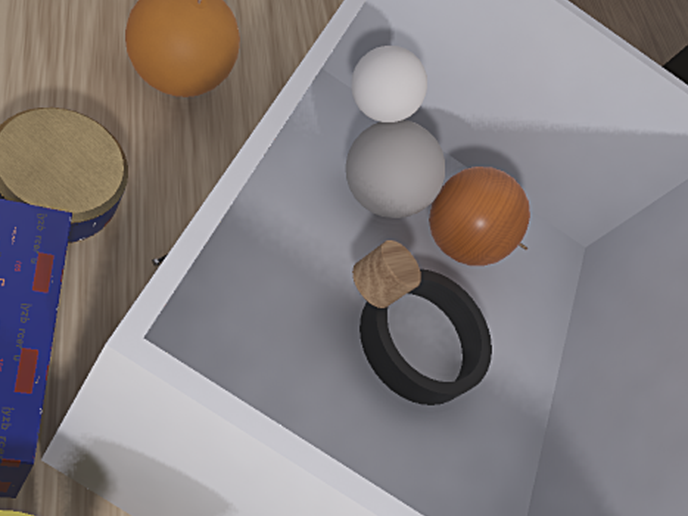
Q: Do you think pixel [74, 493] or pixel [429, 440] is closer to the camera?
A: Pixel [74, 493].
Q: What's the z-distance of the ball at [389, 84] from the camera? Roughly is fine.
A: 52 cm.
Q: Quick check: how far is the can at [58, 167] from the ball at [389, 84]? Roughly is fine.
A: 23 cm.
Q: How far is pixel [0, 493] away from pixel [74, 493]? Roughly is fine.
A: 4 cm.
